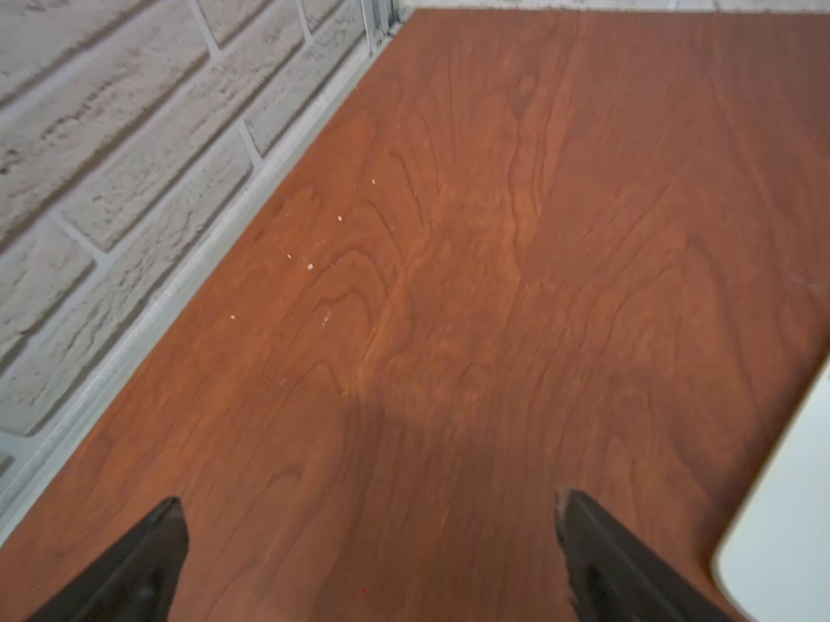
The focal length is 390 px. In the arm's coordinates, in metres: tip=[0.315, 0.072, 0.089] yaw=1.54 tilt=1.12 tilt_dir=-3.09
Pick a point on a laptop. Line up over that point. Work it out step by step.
Laptop: at (826, 551)
Going straight down, the gripper lands at: (409, 541)
Gap right in the picture ≈ 0.143 m
Gap up in the picture ≈ -0.006 m
Picture right, in the arm's axes = (cos(yaw), sin(yaw)) = (cos(1.54), sin(1.54)) = (0.031, 1.000)
Picture up, in the arm's axes = (-sin(yaw), cos(yaw)) = (-1.000, 0.031)
Move = gap right × picture right + gap up × picture up = 0.143 × (0.031, 1.000) + (-0.006) × (-1.000, 0.031) = (0.010, 0.143) m
Goal = tip + move = (0.315, 0.072) + (0.010, 0.143) = (0.325, 0.215) m
Distance to move = √(0.010² + 0.143²) = 0.143 m
Already lined up (within 0.02 m)? 0.143 ≥ 0.02, so no
